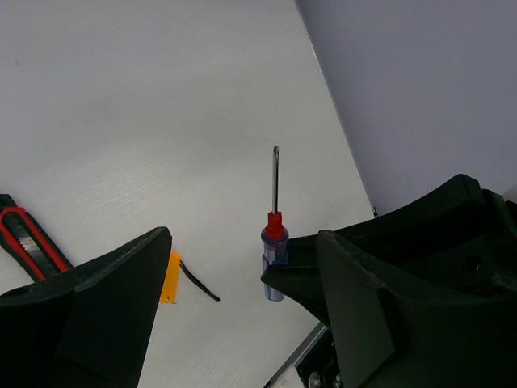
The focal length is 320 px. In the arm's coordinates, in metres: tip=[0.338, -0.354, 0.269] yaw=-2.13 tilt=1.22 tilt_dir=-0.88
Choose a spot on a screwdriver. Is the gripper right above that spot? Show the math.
Screwdriver: at (275, 234)
Spot straight below the gripper: (100, 252)
Offset right in the picture ~ 0.028 m
Offset up in the picture ~ 0.002 m
Picture right, in the arm's axes = (cos(yaw), sin(yaw)) = (cos(-2.13), sin(-2.13)) = (-0.531, -0.848)
Picture up, in the arm's axes = (-sin(yaw), cos(yaw)) = (0.848, -0.531)
Move = offset right * picture right + offset up * picture up = 0.028 * (-0.531, -0.848) + 0.002 * (0.848, -0.531) = (-0.013, -0.025) m
Target = tip + move = (0.338, -0.354) + (-0.013, -0.025) = (0.325, -0.379) m
Length of the move = sqrt((-0.013)**2 + (-0.025)**2) = 0.028 m
Lined up (within 0.02 m)? 0.028 >= 0.02, so no
